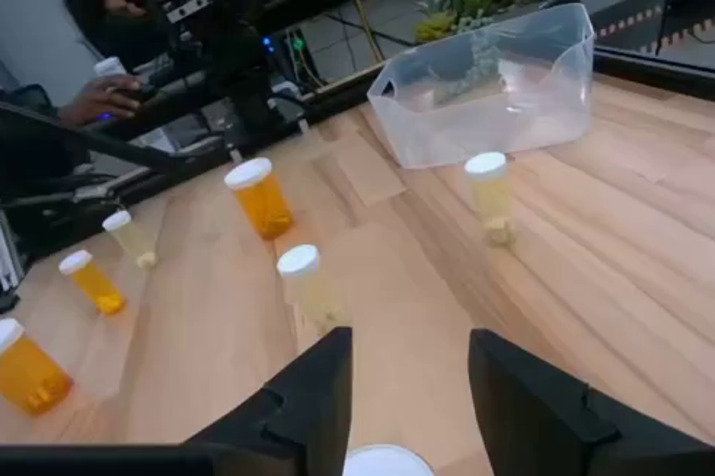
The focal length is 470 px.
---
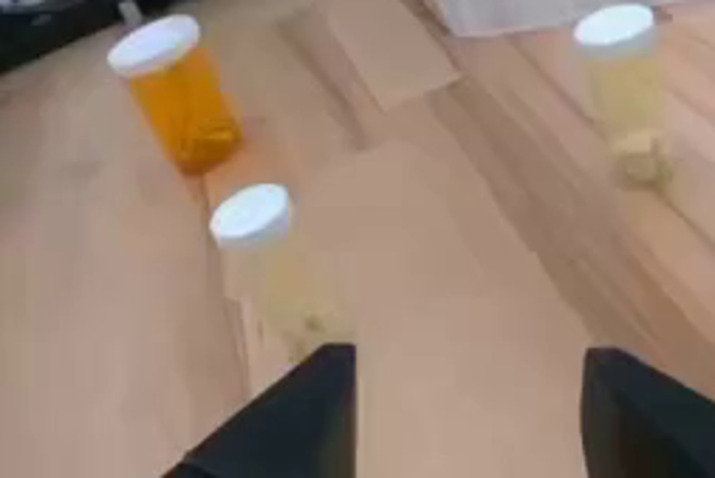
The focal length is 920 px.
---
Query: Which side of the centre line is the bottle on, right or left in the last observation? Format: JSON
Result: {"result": "right"}
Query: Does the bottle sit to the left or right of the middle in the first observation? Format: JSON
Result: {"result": "right"}
